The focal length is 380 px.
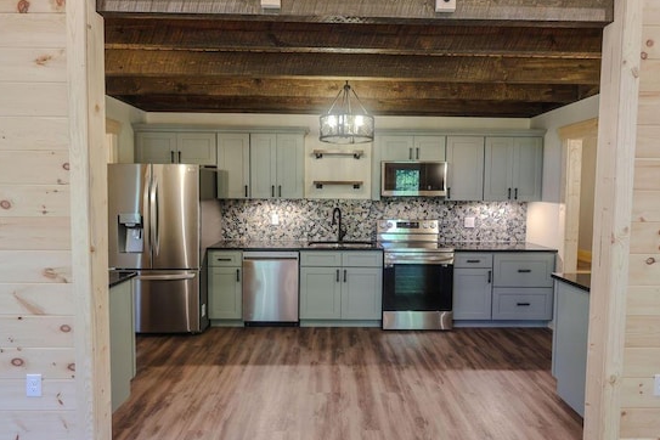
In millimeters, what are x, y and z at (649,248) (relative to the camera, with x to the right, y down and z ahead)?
(1663, 148, 1967)

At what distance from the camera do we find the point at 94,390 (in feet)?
6.50

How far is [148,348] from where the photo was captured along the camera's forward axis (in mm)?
3645

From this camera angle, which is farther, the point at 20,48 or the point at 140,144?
the point at 140,144

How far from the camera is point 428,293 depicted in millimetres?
4098

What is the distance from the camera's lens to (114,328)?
2371 mm

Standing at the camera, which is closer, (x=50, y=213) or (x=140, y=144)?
(x=50, y=213)

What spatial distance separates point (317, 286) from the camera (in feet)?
13.6

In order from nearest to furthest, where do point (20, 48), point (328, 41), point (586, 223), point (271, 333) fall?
point (20, 48) < point (328, 41) < point (271, 333) < point (586, 223)

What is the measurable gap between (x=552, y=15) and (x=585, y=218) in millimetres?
5837

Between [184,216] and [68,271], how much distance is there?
6.20 ft

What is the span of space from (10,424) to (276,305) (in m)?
2.40

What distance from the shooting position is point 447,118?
4.63 meters

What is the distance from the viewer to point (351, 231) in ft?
15.4

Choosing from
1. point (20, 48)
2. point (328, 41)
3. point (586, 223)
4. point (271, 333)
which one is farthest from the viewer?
point (586, 223)

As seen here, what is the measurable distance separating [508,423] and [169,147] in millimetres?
4084

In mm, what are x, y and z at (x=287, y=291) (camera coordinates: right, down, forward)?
(-452, 761, 4150)

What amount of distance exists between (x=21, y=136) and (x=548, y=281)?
4.63m

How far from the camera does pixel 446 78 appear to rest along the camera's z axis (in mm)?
3180

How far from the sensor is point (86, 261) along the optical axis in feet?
6.31

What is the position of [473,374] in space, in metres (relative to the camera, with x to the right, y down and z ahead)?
(1.16, 1.25, 3.10)

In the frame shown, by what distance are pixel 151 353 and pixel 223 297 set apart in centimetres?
87

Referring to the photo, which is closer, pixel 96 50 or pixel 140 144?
pixel 96 50
